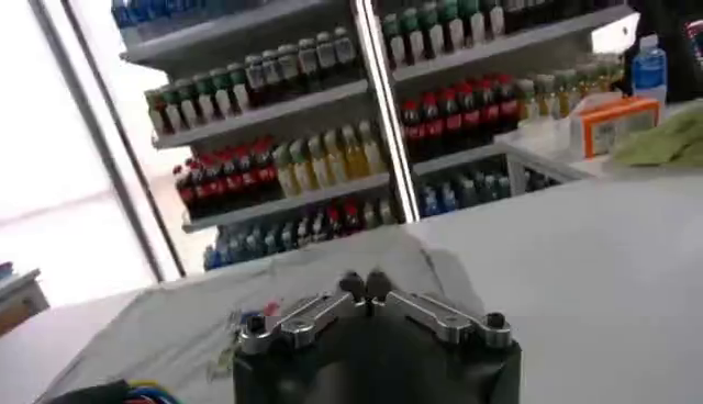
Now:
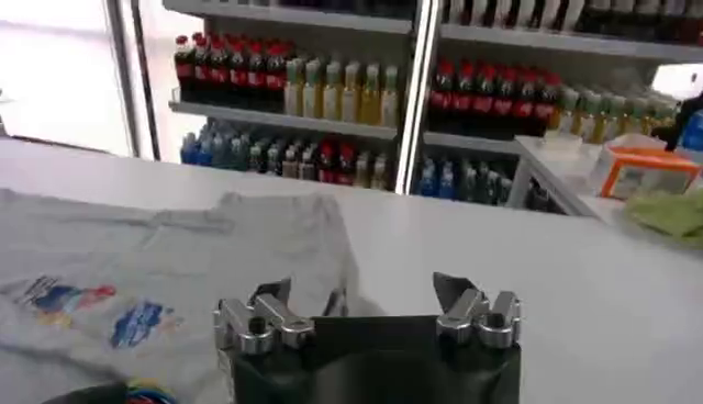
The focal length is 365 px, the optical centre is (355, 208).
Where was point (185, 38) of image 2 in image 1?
[179, 167]
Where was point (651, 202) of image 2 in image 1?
[630, 145]
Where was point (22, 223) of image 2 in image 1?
[105, 362]
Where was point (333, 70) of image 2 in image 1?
[314, 144]
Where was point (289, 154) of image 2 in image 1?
[301, 231]
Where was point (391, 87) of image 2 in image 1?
[369, 139]
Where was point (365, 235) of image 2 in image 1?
[393, 265]
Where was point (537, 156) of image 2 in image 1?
[520, 146]
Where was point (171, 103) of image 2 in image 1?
[184, 226]
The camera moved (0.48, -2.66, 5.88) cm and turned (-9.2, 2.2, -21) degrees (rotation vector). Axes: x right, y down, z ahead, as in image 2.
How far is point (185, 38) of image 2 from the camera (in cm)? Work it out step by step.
Same point in image 1: (179, 167)
Lens distortion: small
Without the rotation = (179, 167) rotated by (9.2, -2.2, 21) degrees = (192, 38)
Parallax in x = 192 - 185 = 7 px, too small to triangulate
Depth: about 133.0 cm
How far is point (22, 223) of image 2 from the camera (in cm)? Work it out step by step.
Same point in image 1: (105, 362)
Lens distortion: small
Without the rotation = (105, 362) rotated by (9.2, -2.2, 21) degrees = (64, 202)
Parallax in x = 64 - 22 = 42 px
Pixels from centre = 64 - 355 = -291 px
Depth = (focal length * move right - pixels from centre * move ahead) / parallax = (365 * 0.48 - (-291) * 5.88) / 42 = (175.2 - (-1711.08)) / 42 = 1886.28 / 42 = 44.9 cm
